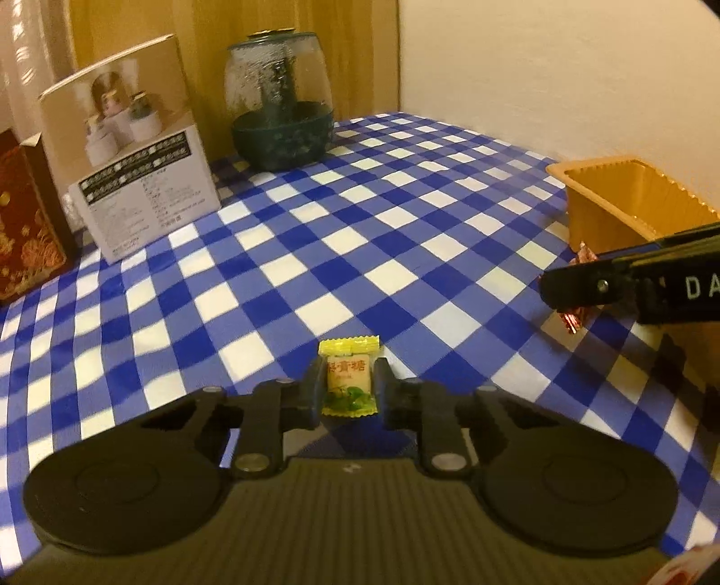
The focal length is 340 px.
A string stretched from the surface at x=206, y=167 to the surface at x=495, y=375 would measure 0.294 m.
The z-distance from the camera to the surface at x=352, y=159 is 0.391 m.
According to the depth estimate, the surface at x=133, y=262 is 0.264 m from the camera.
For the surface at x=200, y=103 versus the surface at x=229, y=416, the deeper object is the surface at x=200, y=103.
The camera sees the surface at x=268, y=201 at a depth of 0.322 m.
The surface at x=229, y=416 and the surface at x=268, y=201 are 0.268 m apart.
